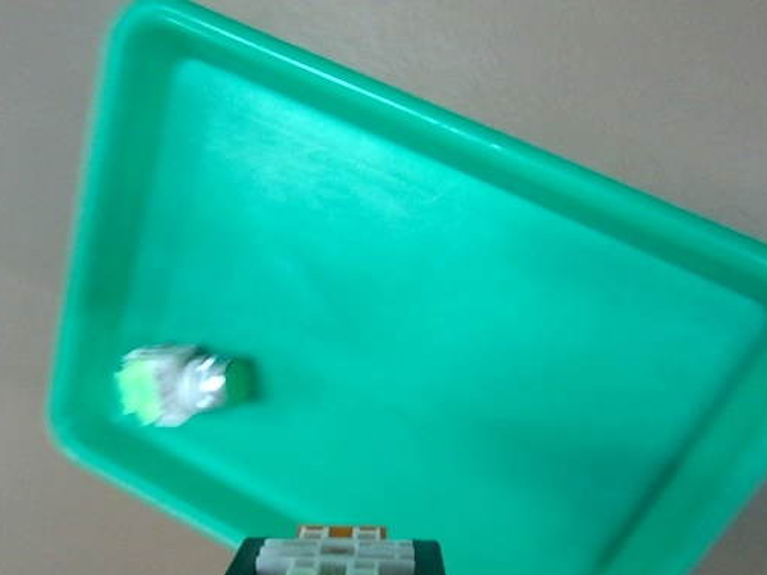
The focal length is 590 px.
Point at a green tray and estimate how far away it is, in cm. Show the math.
Pixel: (526, 365)
Edge pixels: (79, 219), (748, 500)
Span in pixels = √((748 - 79)² + (500 - 219)²) = 726 px
Real span ≈ 33.7 cm
Distance from the camera = focal length × real span / span in pixels = 590 × 33.7 / 726 = 27.4 cm
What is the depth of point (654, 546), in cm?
27.9
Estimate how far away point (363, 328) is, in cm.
29.9
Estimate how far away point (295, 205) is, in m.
0.29
